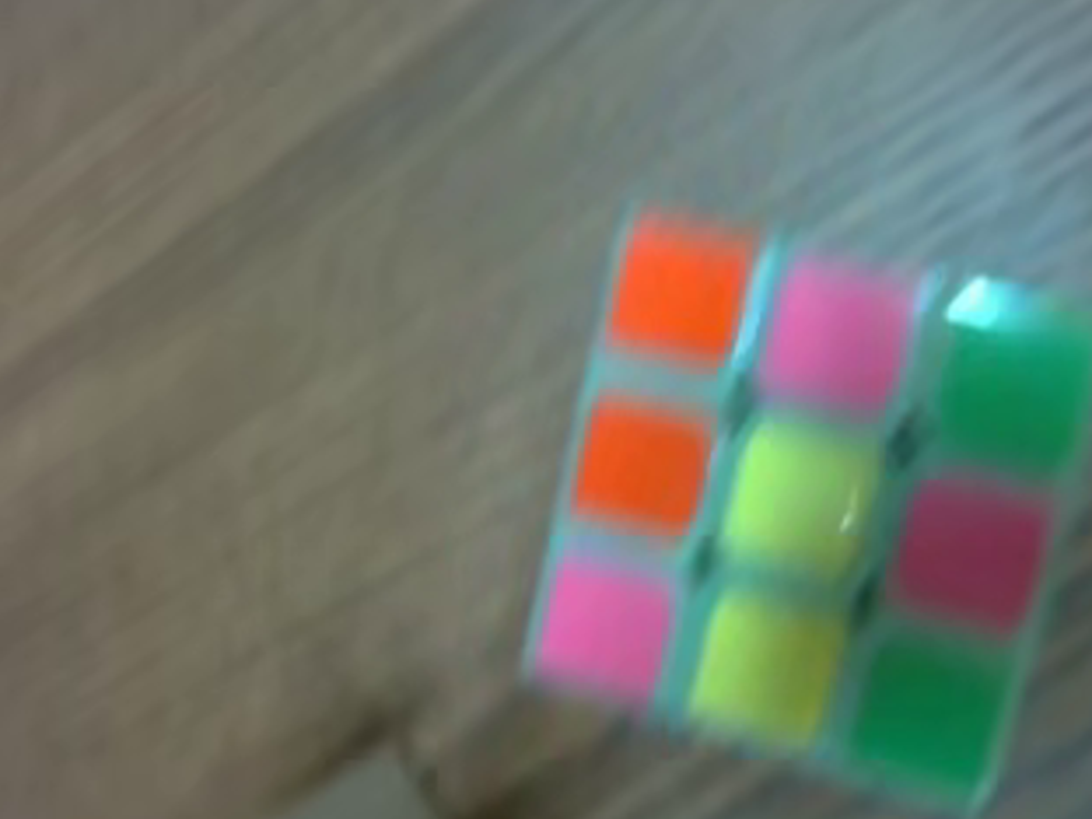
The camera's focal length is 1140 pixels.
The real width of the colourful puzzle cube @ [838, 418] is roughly 5 centimeters.
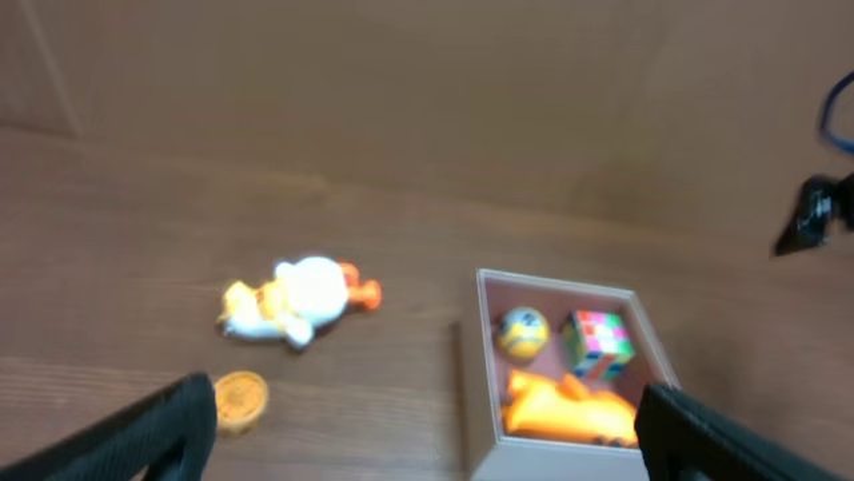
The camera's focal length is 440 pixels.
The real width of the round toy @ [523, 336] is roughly 5 centimeters.
